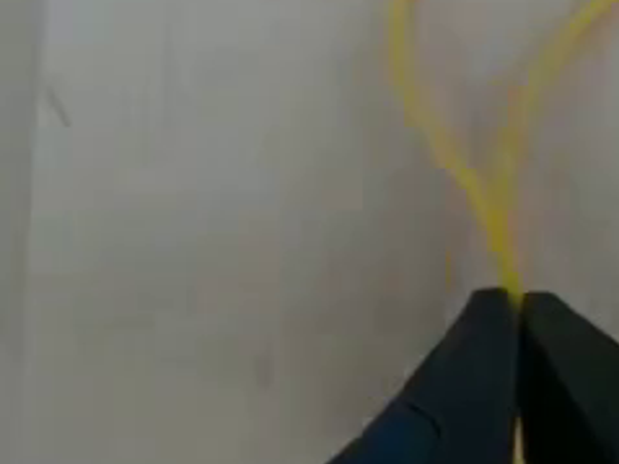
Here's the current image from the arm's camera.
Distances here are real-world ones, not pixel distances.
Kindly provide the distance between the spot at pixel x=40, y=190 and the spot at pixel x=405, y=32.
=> 5.4 centimeters
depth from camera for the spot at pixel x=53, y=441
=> 12.2 centimeters
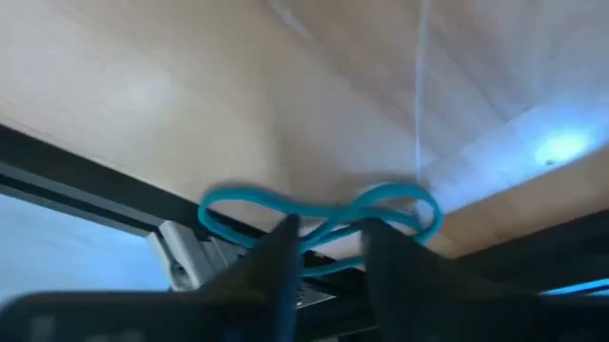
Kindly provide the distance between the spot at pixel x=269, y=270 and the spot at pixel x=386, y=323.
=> 3.9 centimeters
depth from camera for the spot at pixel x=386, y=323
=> 8.1 centimeters
